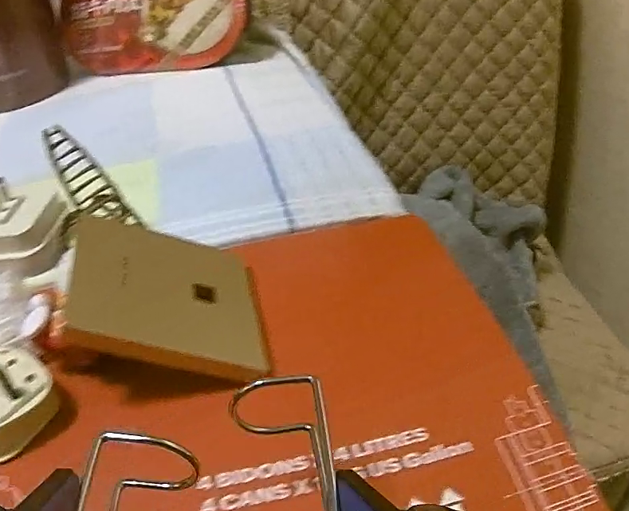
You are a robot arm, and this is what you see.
In this image, the depth of the surface at x=481, y=501 is roughly 206 millimeters.
Measured point to point, the surface at x=481, y=501 and the surface at x=372, y=170 are 246 millimeters apart.
Measured from the camera, the surface at x=372, y=170 is 402 millimeters away.
The surface at x=326, y=110 has a depth from the camera of 481 millimeters.
The estimated depth of the surface at x=524, y=107 from the camera is 788 millimeters.
In this image, the depth of the surface at x=81, y=422 is roughly 241 millimeters.
